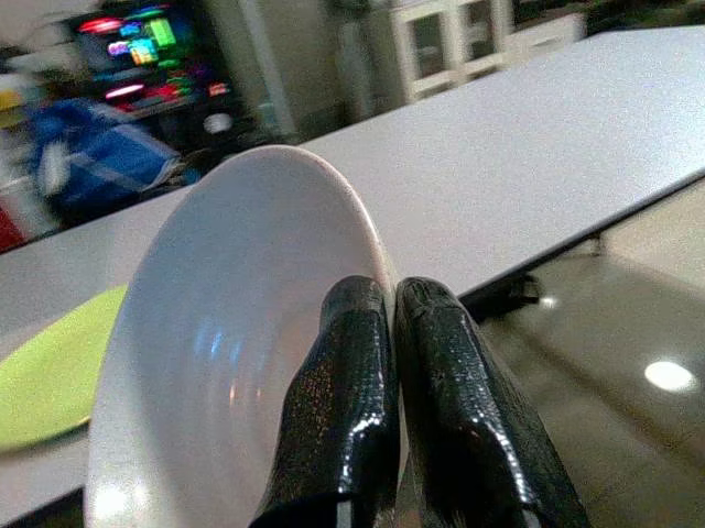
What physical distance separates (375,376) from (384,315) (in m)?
0.017

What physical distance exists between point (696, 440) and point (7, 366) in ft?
3.748

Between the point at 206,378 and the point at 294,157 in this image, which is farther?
the point at 206,378

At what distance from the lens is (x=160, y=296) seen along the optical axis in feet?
0.593

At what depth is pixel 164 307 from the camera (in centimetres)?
18.2

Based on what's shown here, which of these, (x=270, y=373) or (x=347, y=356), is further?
(x=270, y=373)

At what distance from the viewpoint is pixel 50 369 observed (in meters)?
0.414

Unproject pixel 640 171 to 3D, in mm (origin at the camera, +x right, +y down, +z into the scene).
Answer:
(305, -94, 466)

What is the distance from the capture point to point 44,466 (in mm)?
314

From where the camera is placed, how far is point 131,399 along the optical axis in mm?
175

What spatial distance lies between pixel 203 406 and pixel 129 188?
0.918 metres

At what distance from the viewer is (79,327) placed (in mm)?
466

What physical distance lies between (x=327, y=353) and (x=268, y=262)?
113mm

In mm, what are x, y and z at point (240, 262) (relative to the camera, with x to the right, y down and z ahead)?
(-45, 1, 179)

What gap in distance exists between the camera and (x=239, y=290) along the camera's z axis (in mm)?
183

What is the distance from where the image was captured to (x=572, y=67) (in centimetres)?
90.4

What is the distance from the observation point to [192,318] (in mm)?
184

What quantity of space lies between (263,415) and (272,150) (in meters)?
0.100

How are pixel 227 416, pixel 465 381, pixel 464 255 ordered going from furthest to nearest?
pixel 464 255 → pixel 227 416 → pixel 465 381

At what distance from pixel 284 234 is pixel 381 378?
0.110 metres

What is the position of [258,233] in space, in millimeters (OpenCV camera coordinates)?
(-36, -10, 172)

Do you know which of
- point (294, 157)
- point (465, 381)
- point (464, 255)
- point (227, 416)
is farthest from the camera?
point (464, 255)

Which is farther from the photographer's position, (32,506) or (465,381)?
(32,506)
